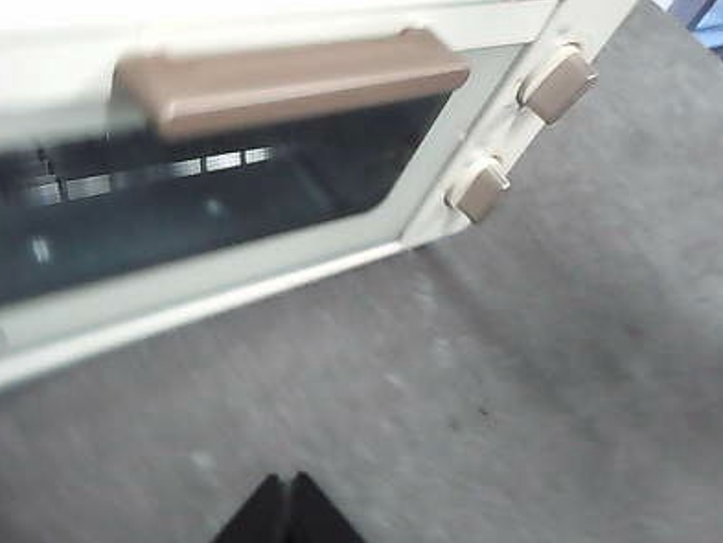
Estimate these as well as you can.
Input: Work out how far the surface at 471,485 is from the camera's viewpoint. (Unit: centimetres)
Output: roughly 44.6 centimetres
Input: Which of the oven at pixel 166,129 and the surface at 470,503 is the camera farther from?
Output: the surface at 470,503
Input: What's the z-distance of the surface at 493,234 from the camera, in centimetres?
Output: roughly 60.2 centimetres
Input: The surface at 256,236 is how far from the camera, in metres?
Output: roughly 0.392 metres
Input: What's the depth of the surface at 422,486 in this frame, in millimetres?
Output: roughly 432 millimetres
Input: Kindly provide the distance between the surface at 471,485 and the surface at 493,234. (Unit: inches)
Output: roughly 8.3 inches
